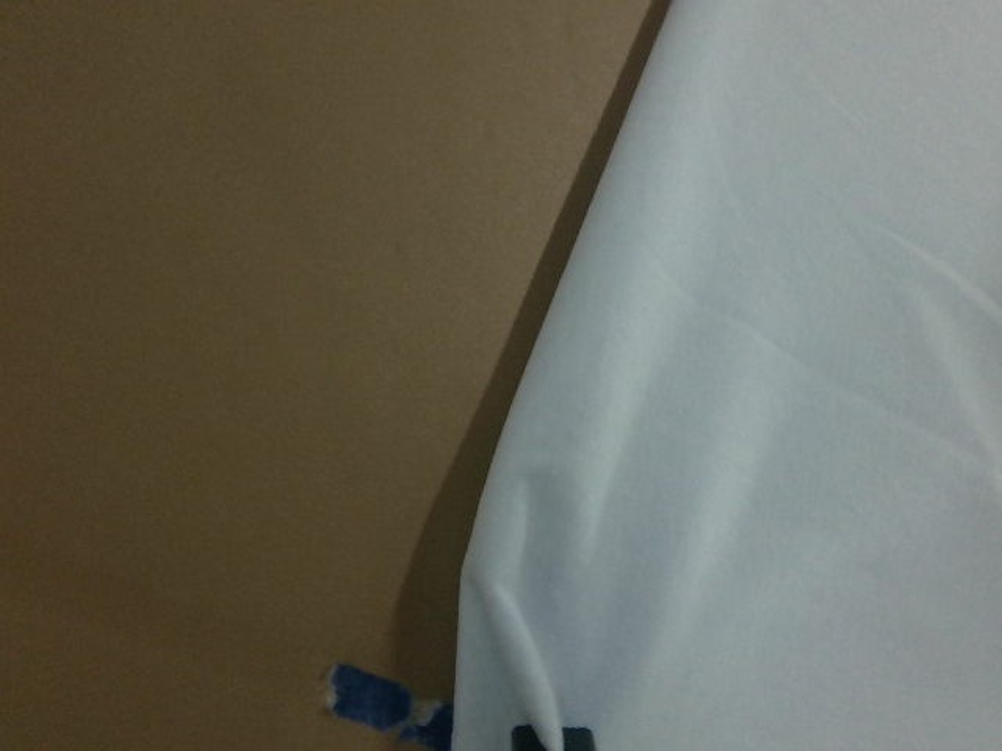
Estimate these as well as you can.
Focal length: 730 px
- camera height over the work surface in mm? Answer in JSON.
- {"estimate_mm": 163}
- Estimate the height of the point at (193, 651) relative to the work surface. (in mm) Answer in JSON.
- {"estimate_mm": 0}
